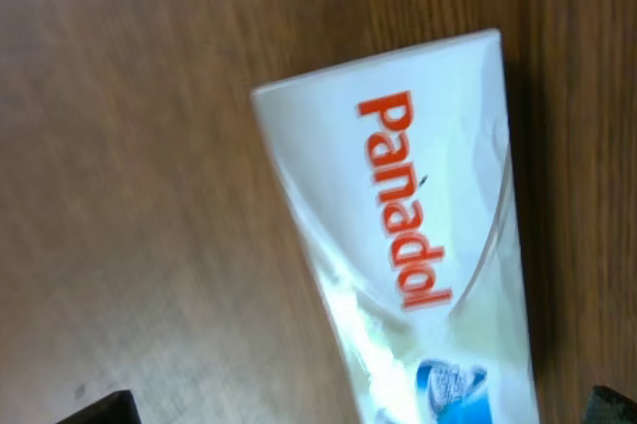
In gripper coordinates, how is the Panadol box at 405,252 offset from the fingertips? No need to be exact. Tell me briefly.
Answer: Go 11 mm to the right, 22 mm up and 32 mm forward.
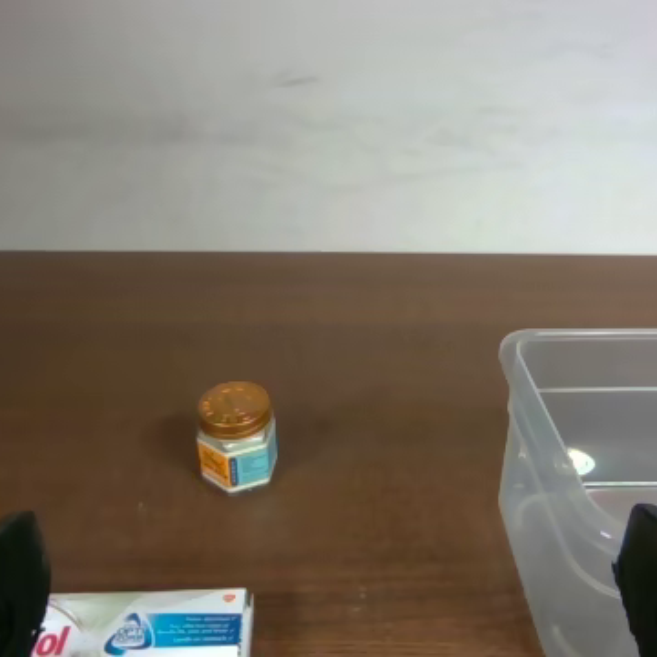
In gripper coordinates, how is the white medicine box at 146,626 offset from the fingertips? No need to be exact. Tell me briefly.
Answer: Go 74 mm to the left, 131 mm down and 83 mm forward.
